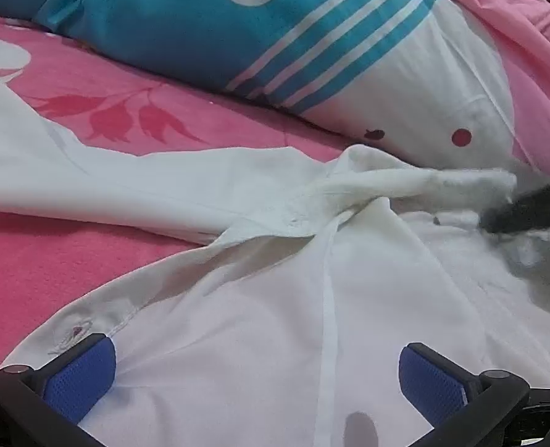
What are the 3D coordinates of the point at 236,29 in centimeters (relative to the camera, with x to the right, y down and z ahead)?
(-3.5, -18.5, 41.3)

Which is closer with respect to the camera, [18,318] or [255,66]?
[18,318]

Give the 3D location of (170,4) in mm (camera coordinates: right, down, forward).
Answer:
(-102, -221, 417)

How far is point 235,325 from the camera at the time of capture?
0.162 m

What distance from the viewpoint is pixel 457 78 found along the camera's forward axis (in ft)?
1.369

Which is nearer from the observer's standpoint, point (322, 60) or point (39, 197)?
point (39, 197)

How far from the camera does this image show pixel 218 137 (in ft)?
1.219

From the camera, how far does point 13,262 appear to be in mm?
151

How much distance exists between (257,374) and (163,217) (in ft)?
0.287

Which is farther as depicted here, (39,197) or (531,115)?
(531,115)

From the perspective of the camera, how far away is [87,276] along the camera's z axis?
16.4 centimetres

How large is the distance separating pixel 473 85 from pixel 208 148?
275 mm

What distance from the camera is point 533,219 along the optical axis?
0.358 metres

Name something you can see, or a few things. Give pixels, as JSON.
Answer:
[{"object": "white shirt", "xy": [268, 326]}]

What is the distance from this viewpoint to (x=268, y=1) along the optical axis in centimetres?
40.1

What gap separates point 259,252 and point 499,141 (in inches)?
13.79

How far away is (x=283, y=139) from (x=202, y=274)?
0.864ft

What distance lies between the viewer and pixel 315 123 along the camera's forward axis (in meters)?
0.467
